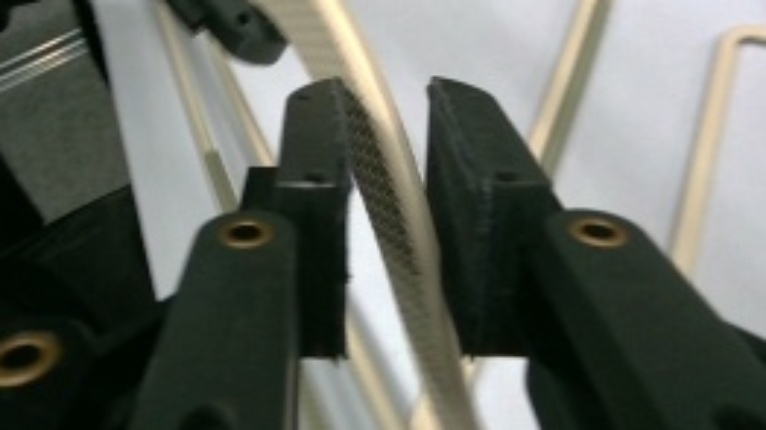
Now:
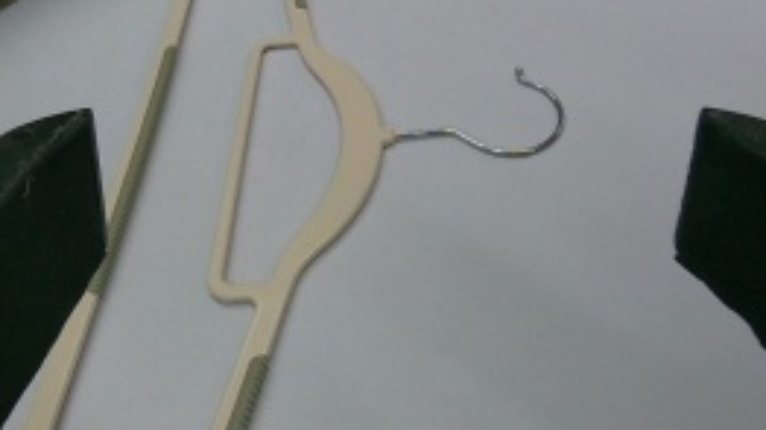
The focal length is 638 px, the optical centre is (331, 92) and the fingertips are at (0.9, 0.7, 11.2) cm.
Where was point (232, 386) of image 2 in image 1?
out of view
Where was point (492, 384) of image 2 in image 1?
out of view
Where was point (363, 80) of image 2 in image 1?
out of view
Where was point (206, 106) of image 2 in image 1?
[647, 98]
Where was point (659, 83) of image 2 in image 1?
out of view
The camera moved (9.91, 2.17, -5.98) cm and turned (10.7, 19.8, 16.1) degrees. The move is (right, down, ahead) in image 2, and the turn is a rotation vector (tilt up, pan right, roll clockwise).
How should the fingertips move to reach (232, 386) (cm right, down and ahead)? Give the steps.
Same point in image 1: out of view, so can't triangulate
Depth ≈ 21.8 cm
Right of the camera = (x - centre x) × depth / focal length = (232 - 331) × 21.8 / 638 = -3.4 cm
Down from the camera = (y - centre y) × depth / focal length = (386 - 92) × 21.8 / 638 = 10.0 cm
From the fingertips = (right, down, depth) - fingertips = (-3.4, 10.0, 21.8) - (0.9, 0.7, 11.2) = (-4.3, 9.3, 10.6) cm
If I closed now, would that point be between the fingertips? no
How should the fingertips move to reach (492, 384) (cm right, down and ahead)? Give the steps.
Same point in image 1: out of view, so can't triangulate
Depth ≈ 20.7 cm
Right of the camera = (x - centre x) × depth / focal length = (492 - 331) × 20.7 / 638 = 5.2 cm
Down from the camera = (y - centre y) × depth / focal length = (384 - 92) × 20.7 / 638 = 9.5 cm
From the fingertips = (right, down, depth) - fingertips = (5.2, 9.5, 20.7) - (0.9, 0.7, 11.2) = (4.3, 8.8, 9.5) cm
If I closed now, would that point be between the fingertips? no
